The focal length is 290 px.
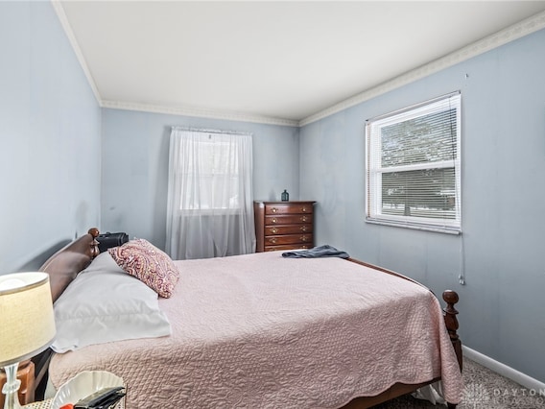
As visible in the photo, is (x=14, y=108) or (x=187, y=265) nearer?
(x=14, y=108)

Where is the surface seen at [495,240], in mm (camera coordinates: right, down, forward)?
(1732, 280, 2305)

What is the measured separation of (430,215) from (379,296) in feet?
4.86

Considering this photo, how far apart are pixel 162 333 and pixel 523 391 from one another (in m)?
2.48

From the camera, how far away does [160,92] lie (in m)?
3.44

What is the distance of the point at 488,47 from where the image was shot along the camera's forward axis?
2.35 meters

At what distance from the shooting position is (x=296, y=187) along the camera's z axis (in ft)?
16.1

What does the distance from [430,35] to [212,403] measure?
9.35 feet

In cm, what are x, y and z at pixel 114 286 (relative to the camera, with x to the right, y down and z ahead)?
(-78, 40, 137)

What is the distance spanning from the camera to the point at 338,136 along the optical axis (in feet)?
13.1

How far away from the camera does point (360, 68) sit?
287 cm

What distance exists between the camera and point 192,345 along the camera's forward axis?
1.20 metres

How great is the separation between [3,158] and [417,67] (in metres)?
3.28

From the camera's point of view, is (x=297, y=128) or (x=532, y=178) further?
(x=297, y=128)

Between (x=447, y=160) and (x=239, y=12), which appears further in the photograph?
(x=447, y=160)

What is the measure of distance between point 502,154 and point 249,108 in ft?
9.80

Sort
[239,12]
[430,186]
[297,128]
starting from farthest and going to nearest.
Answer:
[297,128], [430,186], [239,12]

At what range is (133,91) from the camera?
339 centimetres

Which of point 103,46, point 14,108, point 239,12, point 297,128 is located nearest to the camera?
point 14,108

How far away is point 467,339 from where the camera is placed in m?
2.50

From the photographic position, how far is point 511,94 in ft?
7.24

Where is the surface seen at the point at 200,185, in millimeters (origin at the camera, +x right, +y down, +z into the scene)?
(-1066, -273, 4136)

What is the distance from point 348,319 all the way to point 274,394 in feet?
1.71
